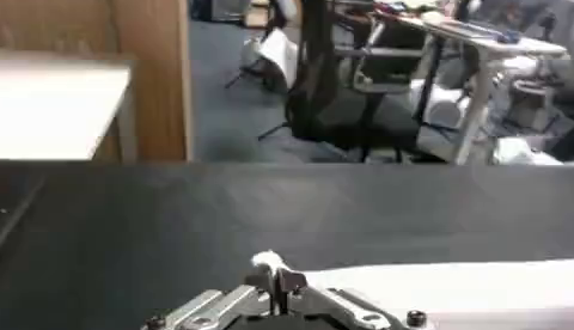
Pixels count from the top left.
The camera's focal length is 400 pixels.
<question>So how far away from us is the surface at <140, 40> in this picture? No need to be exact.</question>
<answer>about 1030 mm</answer>
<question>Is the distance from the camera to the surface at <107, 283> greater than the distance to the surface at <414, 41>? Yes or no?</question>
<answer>no</answer>
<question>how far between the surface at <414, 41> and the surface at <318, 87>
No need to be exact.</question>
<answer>about 2755 mm</answer>
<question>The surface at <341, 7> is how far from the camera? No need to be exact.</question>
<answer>about 2447 mm</answer>
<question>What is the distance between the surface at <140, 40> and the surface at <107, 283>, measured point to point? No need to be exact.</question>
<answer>about 859 mm</answer>
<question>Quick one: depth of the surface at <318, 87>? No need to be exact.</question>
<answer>about 1624 mm</answer>
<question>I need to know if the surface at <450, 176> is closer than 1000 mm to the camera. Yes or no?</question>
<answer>yes</answer>
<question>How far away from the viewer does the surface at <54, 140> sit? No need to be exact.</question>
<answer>about 568 mm</answer>
